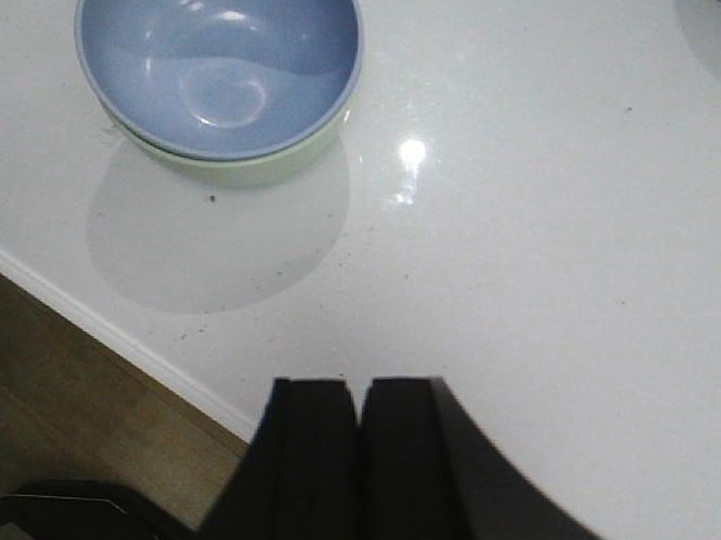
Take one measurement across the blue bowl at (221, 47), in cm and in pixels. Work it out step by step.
Real size ≈ 13.3 cm
Edge pixels: (77, 48), (361, 48)
Size in the image = 361 - 77 = 284 px
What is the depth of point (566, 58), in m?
0.412
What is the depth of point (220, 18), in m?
0.377
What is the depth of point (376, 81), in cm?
40.4
